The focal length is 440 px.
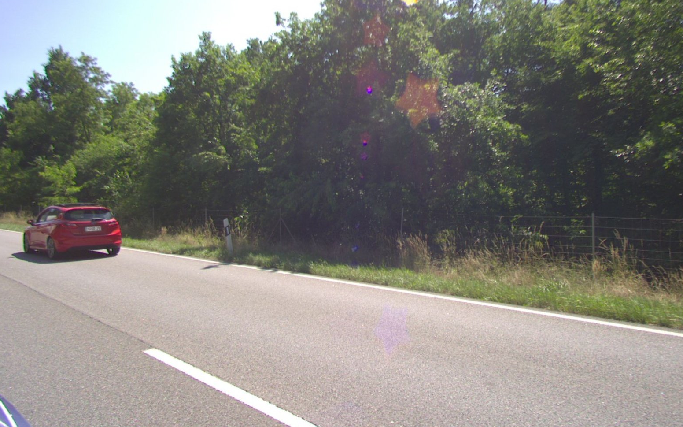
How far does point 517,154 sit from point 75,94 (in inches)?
2010

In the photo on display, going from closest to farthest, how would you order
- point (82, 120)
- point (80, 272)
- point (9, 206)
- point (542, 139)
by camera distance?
1. point (80, 272)
2. point (542, 139)
3. point (9, 206)
4. point (82, 120)

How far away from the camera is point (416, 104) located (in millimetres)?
14636

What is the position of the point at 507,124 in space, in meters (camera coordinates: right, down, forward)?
(5.14, -2.68, 13.29)

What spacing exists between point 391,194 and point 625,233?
290 inches

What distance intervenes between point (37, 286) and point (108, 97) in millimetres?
56946

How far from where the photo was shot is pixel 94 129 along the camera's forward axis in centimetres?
5185

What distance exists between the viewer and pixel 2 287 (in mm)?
8147

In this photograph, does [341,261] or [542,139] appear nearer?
[341,261]

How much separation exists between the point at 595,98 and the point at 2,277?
1720 cm

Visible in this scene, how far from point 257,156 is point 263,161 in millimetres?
1573

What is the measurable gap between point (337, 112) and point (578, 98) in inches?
312

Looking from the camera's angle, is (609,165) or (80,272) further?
(609,165)

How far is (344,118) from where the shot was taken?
1493 centimetres

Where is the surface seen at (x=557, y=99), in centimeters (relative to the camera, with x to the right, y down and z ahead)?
(803, -411, 1593)

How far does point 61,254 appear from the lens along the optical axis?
11.4m

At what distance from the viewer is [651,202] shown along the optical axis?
14488mm

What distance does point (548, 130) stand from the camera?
14484 mm

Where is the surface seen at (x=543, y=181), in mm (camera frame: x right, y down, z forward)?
(6841, -1060, 14644)

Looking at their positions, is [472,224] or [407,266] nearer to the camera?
[407,266]

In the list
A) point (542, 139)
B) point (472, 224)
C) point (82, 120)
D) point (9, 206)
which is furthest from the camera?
point (82, 120)

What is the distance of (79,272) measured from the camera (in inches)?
392

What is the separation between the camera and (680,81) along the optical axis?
10.5 metres
